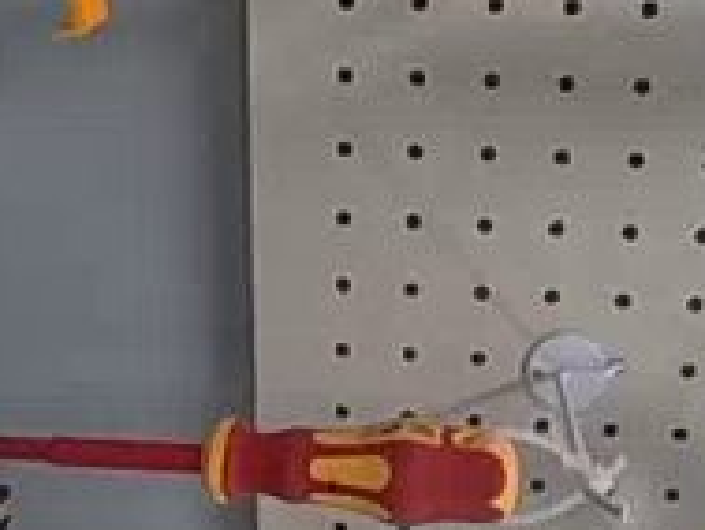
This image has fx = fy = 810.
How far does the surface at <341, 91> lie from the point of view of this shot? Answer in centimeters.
31.9
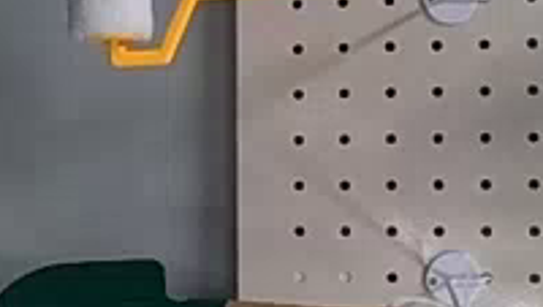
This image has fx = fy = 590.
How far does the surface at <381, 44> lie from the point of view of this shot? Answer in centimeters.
37.0
